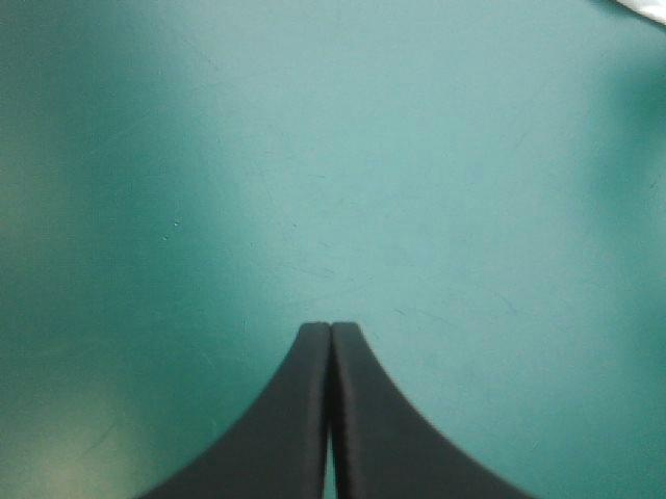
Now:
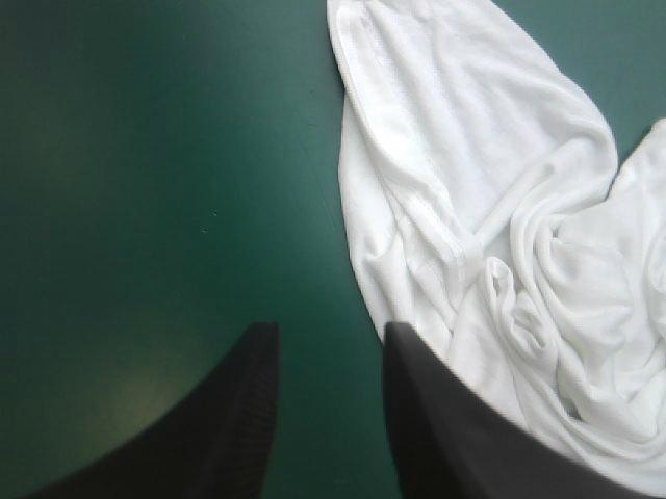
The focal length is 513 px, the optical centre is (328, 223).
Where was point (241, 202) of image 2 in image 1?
[196, 210]
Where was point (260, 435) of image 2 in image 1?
on the gripper
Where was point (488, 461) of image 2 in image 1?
on the gripper
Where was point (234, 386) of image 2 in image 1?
on the gripper
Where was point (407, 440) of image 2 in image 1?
on the gripper
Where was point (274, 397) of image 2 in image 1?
on the gripper
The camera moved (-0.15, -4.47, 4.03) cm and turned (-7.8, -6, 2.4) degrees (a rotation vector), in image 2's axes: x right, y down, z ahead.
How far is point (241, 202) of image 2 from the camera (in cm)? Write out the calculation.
In image 1: (196, 210)
Lens distortion: small
With the camera's turn undone = (196, 210) rotated by (7.8, 6, -2.4) degrees = (249, 145)
Disparity in y = 145 − 202 = -57 px
Pixels from centre = 145 − 223 = -78 px
Depth = (focal length × move down − pixels from centre × move ahead) / disparity = (513 × (-4.47) − (-78) × 4.03) / (-57) = (-2293.11 − (-314.34)) / (-57) = -1978.77 / (-57) = 34.7 cm
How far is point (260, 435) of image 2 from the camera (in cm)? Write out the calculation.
In image 1: it moves with the camera, so can't triangulate
Depth ≈ 9.9 cm
